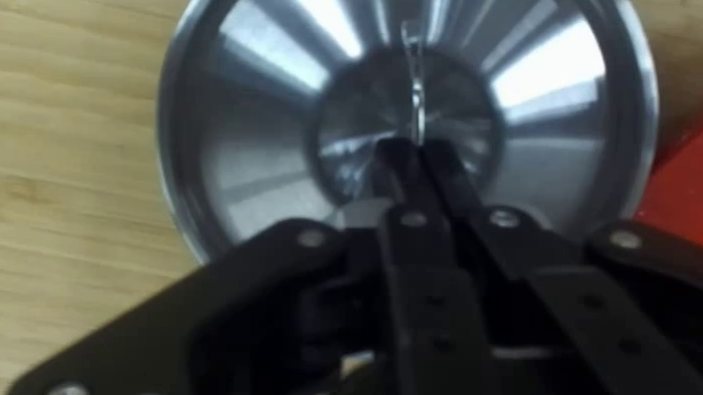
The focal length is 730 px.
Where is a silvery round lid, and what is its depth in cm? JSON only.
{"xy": [415, 13], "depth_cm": 17.7}
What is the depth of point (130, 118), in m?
0.206
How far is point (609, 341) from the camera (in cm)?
9.0
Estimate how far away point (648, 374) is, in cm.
8.3
